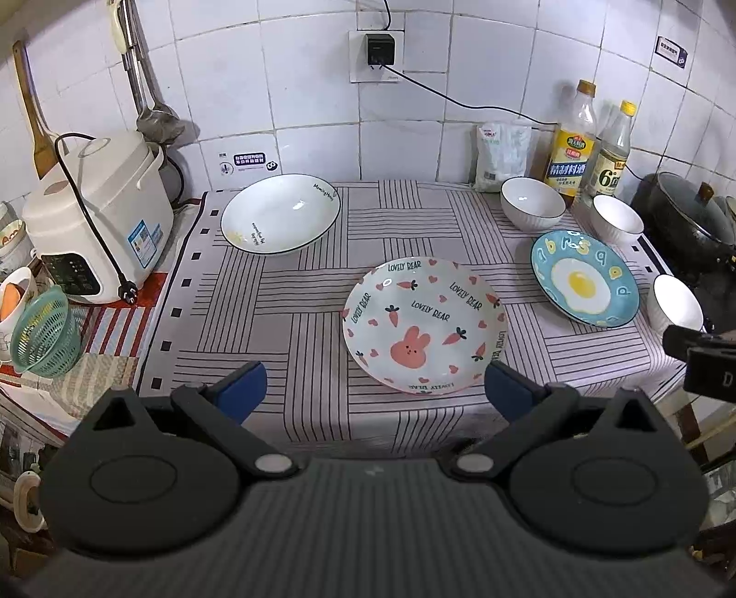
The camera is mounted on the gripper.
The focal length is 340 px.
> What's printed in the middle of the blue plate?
A fried egg
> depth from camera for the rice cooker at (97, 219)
Roughly 13.7 inches.
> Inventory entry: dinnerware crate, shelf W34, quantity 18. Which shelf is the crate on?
W34
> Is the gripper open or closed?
Open
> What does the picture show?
A robot gripper faces a kitchen table with plates, bowls, bottles and a rice cooker in front of a white tiled wall.
